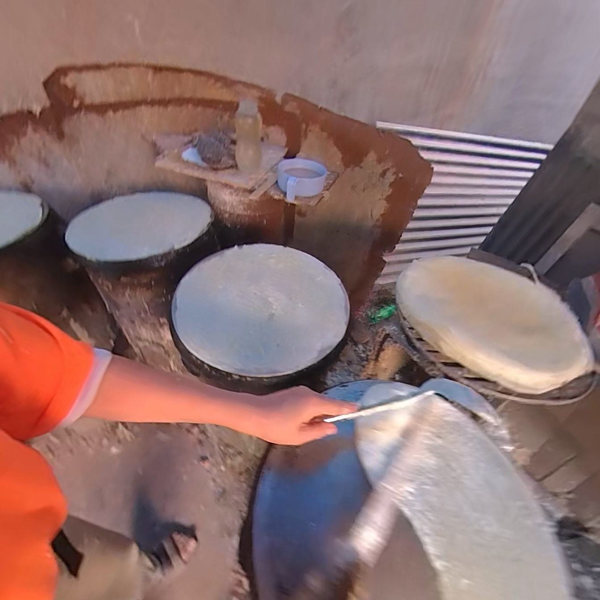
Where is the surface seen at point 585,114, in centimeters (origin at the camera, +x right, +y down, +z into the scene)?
(106.1, -68.8, 107.3)

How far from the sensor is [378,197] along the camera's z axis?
111.5 cm

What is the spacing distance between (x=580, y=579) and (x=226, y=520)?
115.0 centimetres

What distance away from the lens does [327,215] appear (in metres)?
1.30

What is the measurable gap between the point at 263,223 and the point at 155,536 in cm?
112.6

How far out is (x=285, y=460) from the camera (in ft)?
1.34

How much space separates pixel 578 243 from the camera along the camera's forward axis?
107.6 cm

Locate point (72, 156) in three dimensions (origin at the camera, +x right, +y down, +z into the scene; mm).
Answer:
(-832, -526, 1056)

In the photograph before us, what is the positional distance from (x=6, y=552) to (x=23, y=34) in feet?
5.19

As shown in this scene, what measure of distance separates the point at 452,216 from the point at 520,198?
0.41 meters

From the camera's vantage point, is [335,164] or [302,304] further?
[335,164]

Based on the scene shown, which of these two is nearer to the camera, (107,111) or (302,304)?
(302,304)

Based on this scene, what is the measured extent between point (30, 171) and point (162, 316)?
738 millimetres

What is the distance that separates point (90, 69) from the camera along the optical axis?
0.96m

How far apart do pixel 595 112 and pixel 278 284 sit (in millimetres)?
1363

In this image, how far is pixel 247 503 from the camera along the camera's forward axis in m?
1.06

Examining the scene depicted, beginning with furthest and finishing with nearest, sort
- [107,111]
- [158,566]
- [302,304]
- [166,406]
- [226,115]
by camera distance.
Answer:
1. [226,115]
2. [107,111]
3. [158,566]
4. [302,304]
5. [166,406]

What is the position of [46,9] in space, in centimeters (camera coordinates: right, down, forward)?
(-87.0, -99.9, 99.3)

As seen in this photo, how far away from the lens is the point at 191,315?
590mm

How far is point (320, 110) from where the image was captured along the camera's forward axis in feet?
3.42

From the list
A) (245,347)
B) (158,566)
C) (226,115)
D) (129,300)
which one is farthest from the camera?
(226,115)

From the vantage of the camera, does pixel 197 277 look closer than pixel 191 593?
Yes

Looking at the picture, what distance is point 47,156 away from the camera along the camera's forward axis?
102.3 cm
